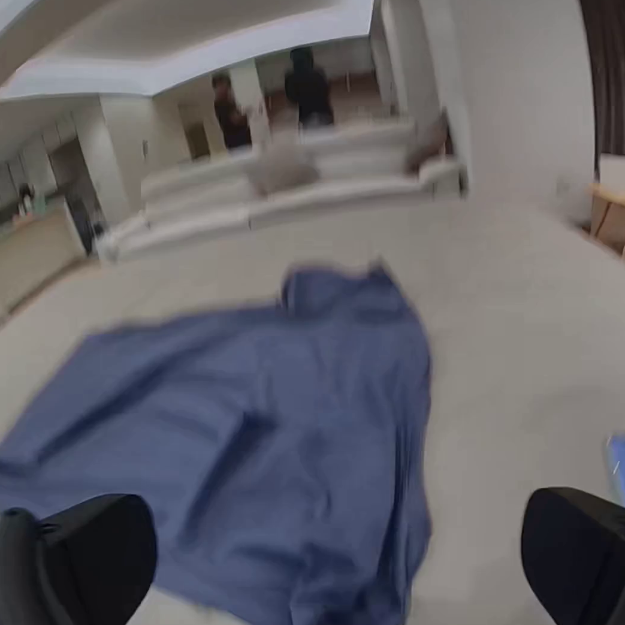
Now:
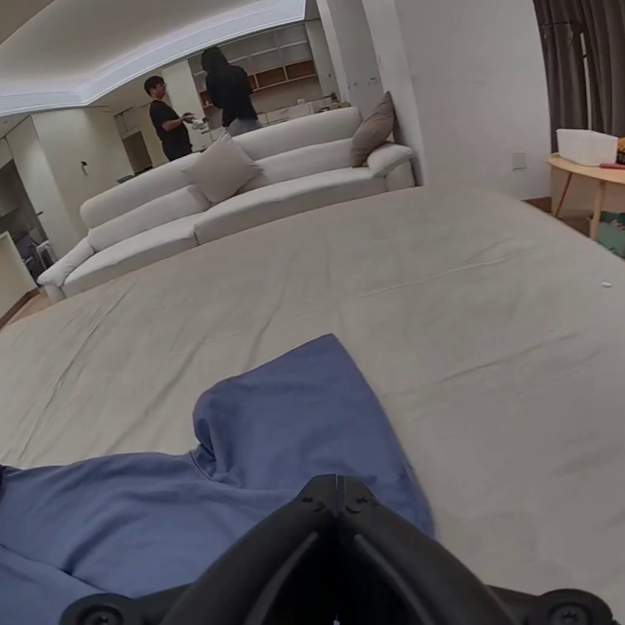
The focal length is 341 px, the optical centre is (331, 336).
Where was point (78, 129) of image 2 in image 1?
[143, 114]
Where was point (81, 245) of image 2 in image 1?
[136, 217]
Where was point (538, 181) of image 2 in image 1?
[579, 205]
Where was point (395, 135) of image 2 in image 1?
[447, 148]
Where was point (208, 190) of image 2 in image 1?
[264, 181]
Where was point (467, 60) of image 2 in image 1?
[519, 83]
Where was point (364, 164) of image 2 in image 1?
[414, 172]
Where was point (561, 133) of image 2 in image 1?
[603, 161]
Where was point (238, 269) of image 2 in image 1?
[293, 241]
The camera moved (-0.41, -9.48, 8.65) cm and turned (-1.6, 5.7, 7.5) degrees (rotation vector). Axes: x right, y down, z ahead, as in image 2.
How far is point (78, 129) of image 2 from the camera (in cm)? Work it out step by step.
Same point in image 1: (143, 114)
Lens distortion: too large to triangulate
Estimated depth ≈ 396.1 cm
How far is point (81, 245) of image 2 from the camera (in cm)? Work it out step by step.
Same point in image 1: (136, 217)
Lens distortion: too large to triangulate
Estimated depth ≈ 226.8 cm
